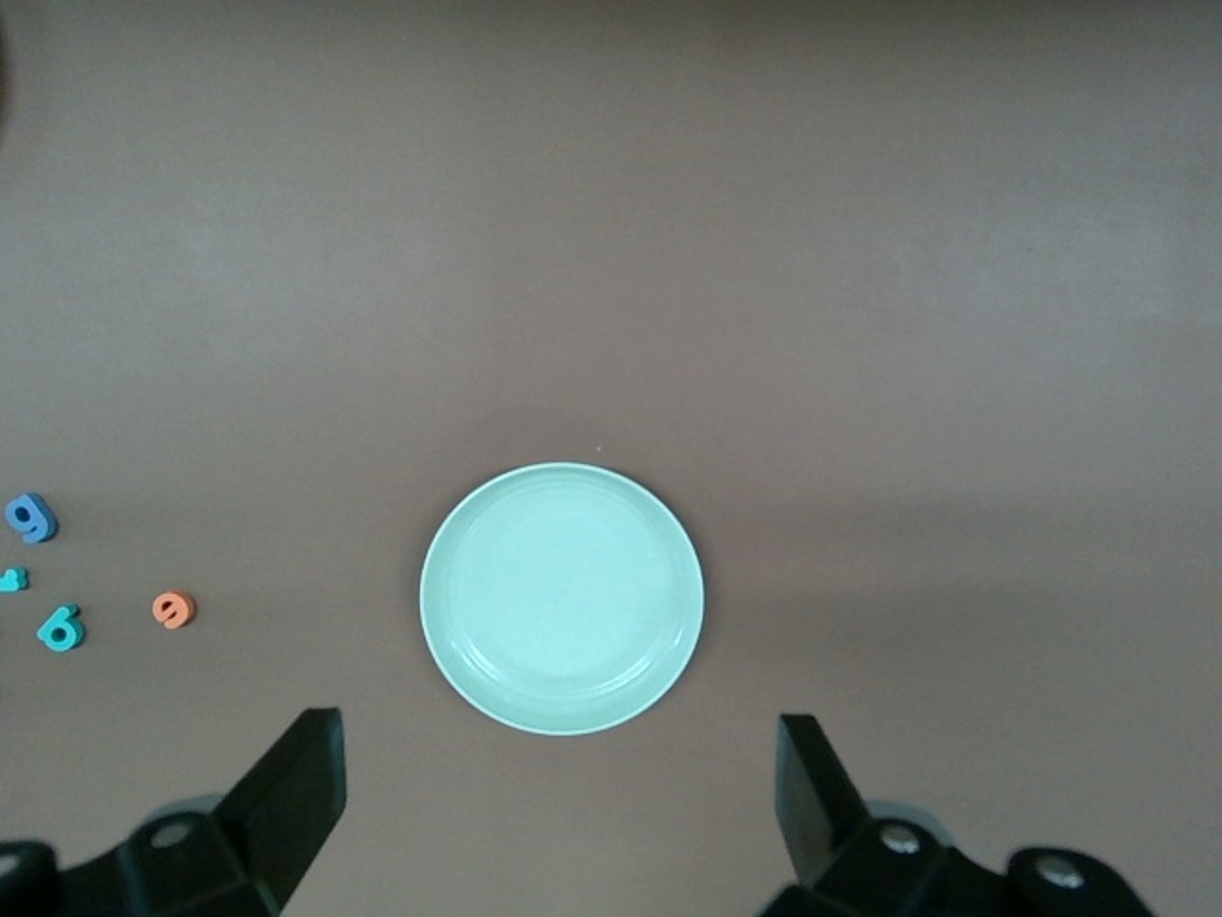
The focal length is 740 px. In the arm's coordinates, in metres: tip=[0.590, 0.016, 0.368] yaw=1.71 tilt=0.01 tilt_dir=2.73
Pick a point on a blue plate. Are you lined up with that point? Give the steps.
Blue plate: at (562, 591)
Going straight down, the gripper lands at: (593, 490)
Gap right in the picture ≈ -0.023 m
Gap up in the picture ≈ -0.073 m
Picture right, in the arm's axes = (cos(yaw), sin(yaw)) = (cos(1.71), sin(1.71)) = (-0.139, 0.990)
Picture up, in the arm's axes = (-sin(yaw), cos(yaw)) = (-0.990, -0.139)
Move = gap right * picture right + gap up * picture up = -0.023 * (-0.139, 0.990) + (-0.073) * (-0.990, -0.139) = (0.075, -0.013) m
Target = tip + move = (0.590, 0.016) + (0.075, -0.013) = (0.665, 0.003) m
Length of the move = sqrt(0.075^2 + (-0.013)^2) = 0.076 m
Lined up (within 0.02 m)? 0.076 >= 0.02, so no
